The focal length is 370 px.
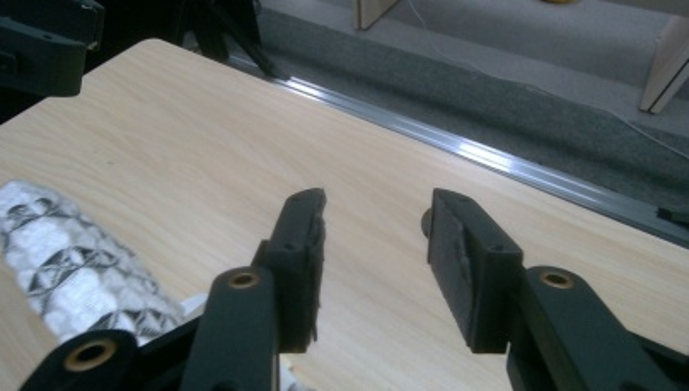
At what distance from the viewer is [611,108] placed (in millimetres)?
1339

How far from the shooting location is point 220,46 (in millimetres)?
1476

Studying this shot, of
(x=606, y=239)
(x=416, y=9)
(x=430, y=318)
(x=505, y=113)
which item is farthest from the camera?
(x=416, y=9)

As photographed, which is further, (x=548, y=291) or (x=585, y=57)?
(x=585, y=57)

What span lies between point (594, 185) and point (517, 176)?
22.5 centimetres

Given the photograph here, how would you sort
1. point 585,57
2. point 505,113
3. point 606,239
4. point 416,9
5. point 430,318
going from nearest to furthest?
point 430,318 → point 606,239 → point 505,113 → point 585,57 → point 416,9

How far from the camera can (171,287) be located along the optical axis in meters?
0.327

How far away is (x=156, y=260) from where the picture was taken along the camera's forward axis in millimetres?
344

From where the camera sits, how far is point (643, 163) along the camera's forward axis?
1186 millimetres

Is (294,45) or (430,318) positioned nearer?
(430,318)

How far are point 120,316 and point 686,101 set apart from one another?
6.003ft

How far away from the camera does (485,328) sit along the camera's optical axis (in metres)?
0.076

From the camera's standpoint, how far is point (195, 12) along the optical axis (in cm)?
138.3

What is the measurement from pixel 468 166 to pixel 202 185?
284 mm

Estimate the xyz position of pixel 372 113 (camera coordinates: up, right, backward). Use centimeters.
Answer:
(30.2, 10.4, -136.7)

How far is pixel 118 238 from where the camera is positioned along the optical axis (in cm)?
36.1

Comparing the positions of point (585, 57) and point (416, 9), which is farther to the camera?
point (416, 9)

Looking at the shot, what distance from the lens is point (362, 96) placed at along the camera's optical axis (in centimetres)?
144.5

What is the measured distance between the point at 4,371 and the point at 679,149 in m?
1.669

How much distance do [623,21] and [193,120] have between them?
2021mm

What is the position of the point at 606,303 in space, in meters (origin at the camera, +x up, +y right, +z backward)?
(-0.087, 0.212, -0.299)

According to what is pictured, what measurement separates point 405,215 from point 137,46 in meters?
0.500

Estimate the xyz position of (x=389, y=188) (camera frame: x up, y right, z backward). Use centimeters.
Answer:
(0.7, 4.6, -38.0)
